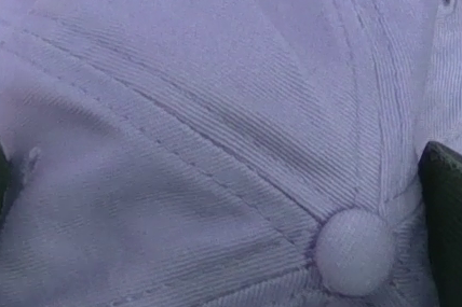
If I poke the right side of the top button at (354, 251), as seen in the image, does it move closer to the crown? Yes
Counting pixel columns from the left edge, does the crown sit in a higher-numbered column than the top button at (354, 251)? No
